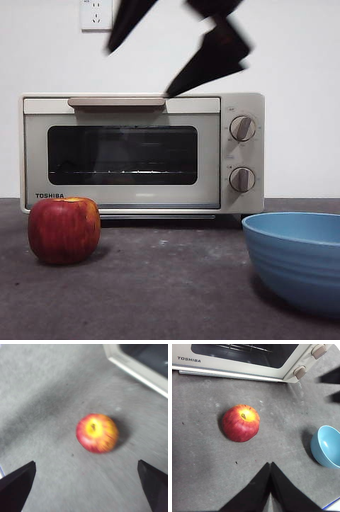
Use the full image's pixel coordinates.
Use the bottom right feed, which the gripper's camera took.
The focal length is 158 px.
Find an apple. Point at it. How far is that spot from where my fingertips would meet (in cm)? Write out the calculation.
Where the fingertips would meet: pixel (271, 466), depth ≈ 12.3 cm
Apple: pixel (241, 423), depth ≈ 29.4 cm
Ahead = object depth − fingertip depth = 29.4 − 12.3 = 17.1 cm
Right of the fingertips ≈ -5.6 cm
Down from the fingertips ≈ -3.8 cm
Distance = √(ahead² + right² + down²) = √(17.1² + (-5.6)² + (-3.8)²) = 18.4 cm
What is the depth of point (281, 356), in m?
0.401
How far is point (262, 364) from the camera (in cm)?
40.5
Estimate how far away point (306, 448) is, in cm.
45.1
